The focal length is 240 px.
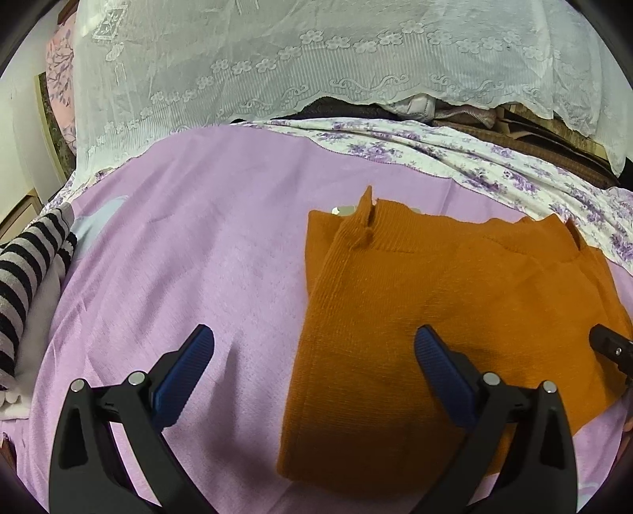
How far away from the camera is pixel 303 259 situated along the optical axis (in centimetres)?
17.8

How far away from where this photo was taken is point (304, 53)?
39.5 cm

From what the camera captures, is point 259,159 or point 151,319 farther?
point 259,159

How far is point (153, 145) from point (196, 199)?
453 mm

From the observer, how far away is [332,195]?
246 millimetres

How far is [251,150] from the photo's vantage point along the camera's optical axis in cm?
33.5

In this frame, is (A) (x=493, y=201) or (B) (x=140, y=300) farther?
(A) (x=493, y=201)

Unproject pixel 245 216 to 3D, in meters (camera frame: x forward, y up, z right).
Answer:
(0.224, 0.042, -0.065)

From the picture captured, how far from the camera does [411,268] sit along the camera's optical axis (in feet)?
0.47

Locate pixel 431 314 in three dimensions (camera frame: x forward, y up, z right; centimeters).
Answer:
(11.9, -2.9, 6.3)

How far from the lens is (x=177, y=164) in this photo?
34.8cm

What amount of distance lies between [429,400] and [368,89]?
1.847 feet

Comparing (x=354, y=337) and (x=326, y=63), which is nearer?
(x=354, y=337)

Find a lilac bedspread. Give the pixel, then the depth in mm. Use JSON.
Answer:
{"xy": [205, 245], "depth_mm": 197}

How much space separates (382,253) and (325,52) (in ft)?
1.65

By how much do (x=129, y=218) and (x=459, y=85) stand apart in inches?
24.80

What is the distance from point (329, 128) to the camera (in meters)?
0.38

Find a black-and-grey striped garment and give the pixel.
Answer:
[27,284]

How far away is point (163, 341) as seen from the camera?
13.2 centimetres
